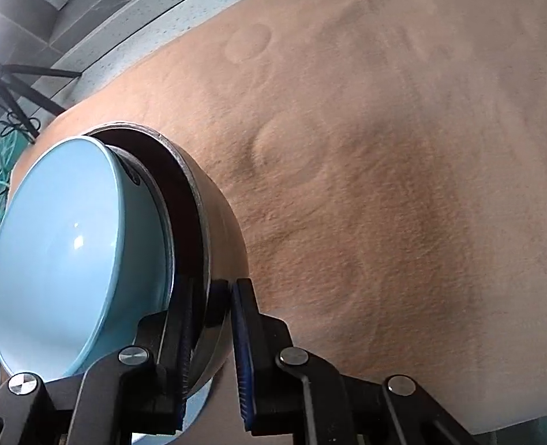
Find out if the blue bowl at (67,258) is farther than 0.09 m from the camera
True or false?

True

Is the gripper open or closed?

The gripper is closed, with its fingers nearly touching.

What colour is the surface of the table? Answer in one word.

Brown

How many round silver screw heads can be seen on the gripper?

Four screw heads

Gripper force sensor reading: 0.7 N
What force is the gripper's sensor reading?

The gripper's force sensor reads 0.7 N.

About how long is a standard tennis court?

A standard tennis court is about 23.8 metres long.

